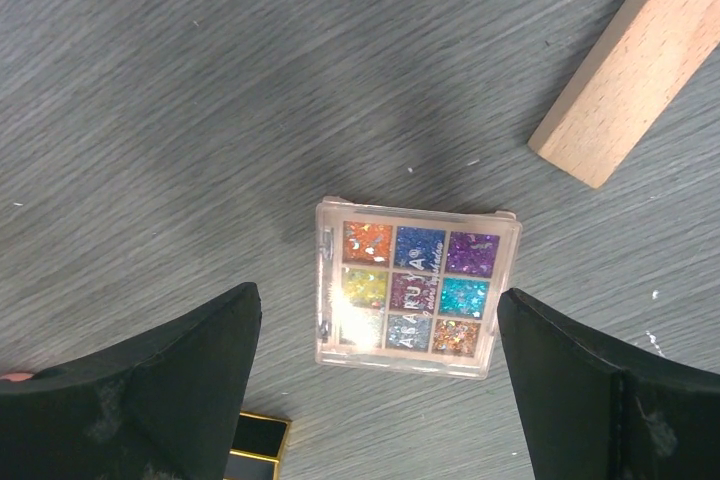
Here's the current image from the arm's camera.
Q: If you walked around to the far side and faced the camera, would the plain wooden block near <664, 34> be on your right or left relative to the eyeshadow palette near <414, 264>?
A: left
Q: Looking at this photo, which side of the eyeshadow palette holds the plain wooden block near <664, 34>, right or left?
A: right
